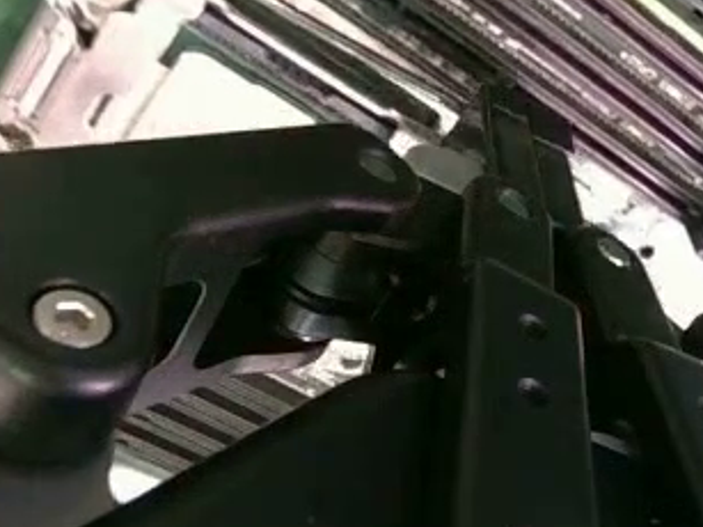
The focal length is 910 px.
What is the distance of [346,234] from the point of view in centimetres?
10.6

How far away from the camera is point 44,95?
0.530ft

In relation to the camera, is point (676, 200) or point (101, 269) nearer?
point (101, 269)

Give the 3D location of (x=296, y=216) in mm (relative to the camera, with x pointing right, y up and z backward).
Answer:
(-6, 5, -99)

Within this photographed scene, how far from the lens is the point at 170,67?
0.513ft

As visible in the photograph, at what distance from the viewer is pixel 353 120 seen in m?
0.16

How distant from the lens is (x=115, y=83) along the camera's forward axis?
0.16 m

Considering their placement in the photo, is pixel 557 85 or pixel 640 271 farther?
pixel 557 85

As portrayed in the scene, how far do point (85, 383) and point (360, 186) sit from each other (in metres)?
0.04

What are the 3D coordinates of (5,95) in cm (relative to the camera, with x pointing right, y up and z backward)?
(-6.0, 3.0, -16.3)

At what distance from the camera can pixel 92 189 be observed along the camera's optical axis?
0.285 ft

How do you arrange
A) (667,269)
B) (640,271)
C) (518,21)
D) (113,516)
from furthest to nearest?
1. (667,269)
2. (518,21)
3. (640,271)
4. (113,516)

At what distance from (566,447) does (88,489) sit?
39mm

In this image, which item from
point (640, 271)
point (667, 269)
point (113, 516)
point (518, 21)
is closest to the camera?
point (113, 516)

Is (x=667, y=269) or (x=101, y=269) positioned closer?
(x=101, y=269)

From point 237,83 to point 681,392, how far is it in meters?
0.10

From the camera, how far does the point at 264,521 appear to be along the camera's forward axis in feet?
0.23

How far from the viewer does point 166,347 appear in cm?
9.9

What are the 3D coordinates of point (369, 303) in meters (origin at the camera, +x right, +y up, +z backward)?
(0.002, -0.005, -0.112)

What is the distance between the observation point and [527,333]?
0.302 ft

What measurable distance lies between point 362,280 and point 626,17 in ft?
0.24

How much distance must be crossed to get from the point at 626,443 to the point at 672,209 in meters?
0.09
